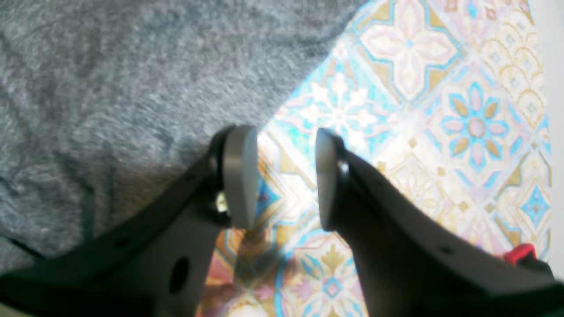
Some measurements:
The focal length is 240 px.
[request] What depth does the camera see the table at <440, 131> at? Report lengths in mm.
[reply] The table at <440, 131> sits about 198 mm away.
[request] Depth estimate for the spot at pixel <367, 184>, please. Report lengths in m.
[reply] Roughly 0.077 m from the viewpoint.
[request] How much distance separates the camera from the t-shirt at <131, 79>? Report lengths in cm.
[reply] Maybe 15.9 cm.
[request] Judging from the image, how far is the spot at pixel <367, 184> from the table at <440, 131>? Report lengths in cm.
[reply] The distance is about 16.2 cm.
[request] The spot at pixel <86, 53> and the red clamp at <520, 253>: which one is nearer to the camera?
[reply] The spot at pixel <86, 53>, I think.
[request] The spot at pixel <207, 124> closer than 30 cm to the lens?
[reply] Yes
